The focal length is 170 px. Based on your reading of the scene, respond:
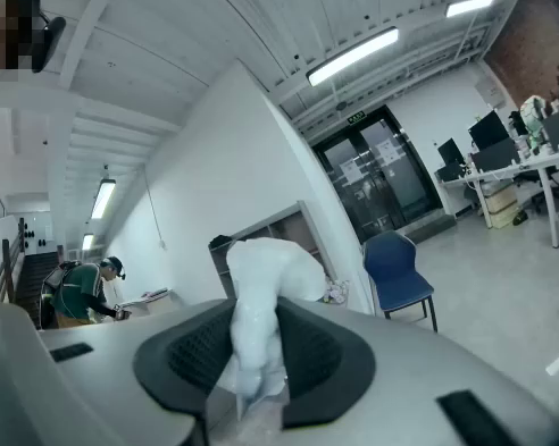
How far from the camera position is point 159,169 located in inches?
71.99

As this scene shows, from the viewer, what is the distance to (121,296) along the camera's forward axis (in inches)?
122.37

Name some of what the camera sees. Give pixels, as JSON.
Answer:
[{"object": "person", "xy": [83, 291]}]

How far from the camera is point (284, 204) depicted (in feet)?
4.028

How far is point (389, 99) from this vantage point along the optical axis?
2757 millimetres

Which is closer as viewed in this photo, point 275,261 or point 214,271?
point 275,261

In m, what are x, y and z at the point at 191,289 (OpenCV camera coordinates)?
(-0.999, 0.797, 1.755)

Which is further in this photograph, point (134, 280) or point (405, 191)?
point (405, 191)

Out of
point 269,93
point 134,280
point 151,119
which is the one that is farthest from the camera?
point 134,280

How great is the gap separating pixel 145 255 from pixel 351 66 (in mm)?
4208

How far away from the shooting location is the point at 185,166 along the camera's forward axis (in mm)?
1611

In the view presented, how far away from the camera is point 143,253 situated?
2193mm

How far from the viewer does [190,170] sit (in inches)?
62.34

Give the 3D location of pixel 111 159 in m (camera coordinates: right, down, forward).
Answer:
(-2.224, -0.835, 1.545)

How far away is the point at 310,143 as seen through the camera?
348.6cm

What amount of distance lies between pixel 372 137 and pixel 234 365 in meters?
4.119

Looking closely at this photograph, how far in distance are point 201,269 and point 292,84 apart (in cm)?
243.2

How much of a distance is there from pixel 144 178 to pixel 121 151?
1.802ft
